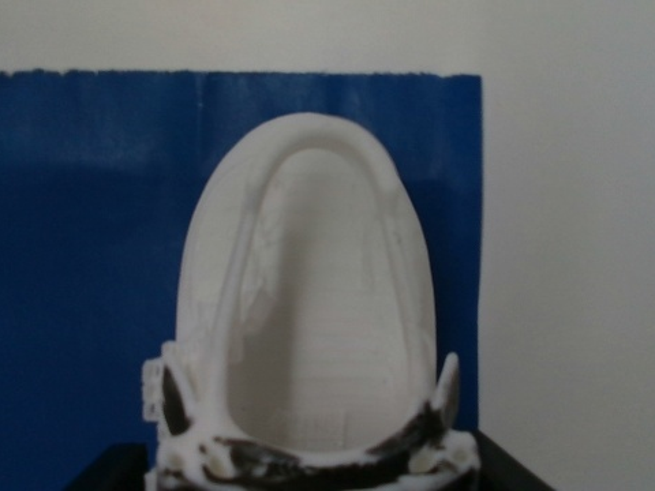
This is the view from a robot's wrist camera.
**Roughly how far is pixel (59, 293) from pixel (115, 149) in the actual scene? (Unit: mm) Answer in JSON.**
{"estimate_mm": 36}

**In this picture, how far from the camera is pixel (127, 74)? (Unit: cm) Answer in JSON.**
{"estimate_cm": 13.0}

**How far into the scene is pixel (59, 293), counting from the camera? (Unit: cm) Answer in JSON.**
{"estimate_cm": 14.0}

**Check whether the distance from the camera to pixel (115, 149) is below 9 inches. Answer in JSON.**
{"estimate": true}

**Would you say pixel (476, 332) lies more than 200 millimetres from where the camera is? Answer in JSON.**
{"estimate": false}

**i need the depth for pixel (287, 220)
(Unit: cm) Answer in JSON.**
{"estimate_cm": 12.3}

